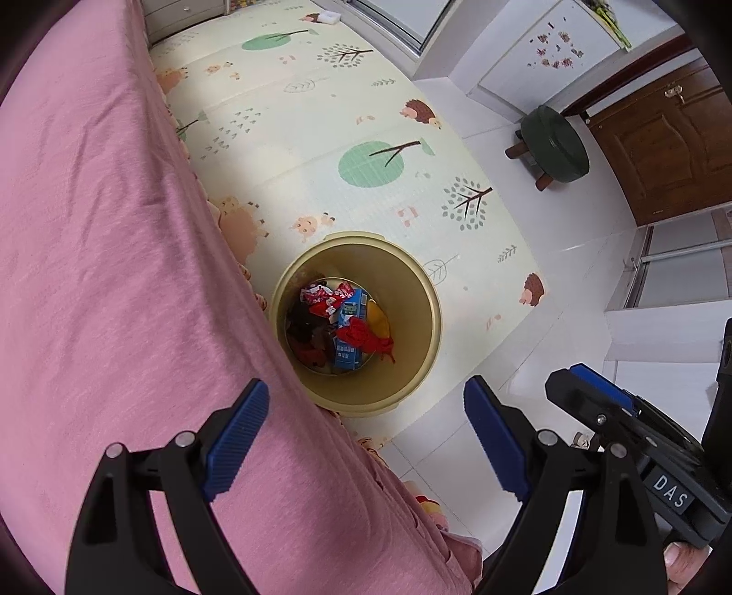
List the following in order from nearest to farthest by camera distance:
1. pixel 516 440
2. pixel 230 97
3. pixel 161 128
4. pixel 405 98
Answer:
pixel 516 440, pixel 161 128, pixel 230 97, pixel 405 98

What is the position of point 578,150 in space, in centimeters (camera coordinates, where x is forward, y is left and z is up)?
(73.8, -83.5, 61.4)

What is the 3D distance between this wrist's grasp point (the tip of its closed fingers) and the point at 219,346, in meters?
0.100

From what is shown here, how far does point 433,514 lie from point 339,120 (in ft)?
3.280

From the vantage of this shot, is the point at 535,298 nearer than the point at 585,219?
Yes

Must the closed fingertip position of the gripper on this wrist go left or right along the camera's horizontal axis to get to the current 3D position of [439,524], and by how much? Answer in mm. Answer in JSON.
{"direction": "right", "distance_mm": 124}

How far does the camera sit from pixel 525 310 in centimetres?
83.5

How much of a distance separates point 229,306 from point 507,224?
3.001 feet

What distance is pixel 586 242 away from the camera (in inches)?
40.04

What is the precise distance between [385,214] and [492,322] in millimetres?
449

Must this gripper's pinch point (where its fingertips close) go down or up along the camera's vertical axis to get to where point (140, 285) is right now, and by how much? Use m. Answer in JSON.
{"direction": "up", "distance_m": 0.049}

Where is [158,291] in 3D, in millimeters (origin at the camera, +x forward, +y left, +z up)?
(147, 136, 10)

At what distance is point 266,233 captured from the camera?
636 mm

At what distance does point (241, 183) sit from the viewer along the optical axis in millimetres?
621

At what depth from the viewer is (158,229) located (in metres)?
0.156

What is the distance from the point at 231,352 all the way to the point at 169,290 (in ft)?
0.197

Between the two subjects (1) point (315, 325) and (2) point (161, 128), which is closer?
(2) point (161, 128)

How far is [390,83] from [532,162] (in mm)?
664

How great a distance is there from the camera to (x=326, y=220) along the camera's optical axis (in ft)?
2.236

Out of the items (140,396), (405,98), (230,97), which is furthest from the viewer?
(405,98)

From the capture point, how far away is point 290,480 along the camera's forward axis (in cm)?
15.6

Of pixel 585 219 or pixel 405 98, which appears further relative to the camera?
pixel 585 219

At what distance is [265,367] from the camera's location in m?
0.191

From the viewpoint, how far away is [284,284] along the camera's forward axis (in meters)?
0.397

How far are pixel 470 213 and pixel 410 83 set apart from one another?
559mm

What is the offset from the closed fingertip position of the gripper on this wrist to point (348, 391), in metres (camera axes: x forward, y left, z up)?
(0.378, 0.032, -0.122)

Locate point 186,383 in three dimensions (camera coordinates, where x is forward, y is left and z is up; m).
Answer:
(0.145, 0.112, -0.048)
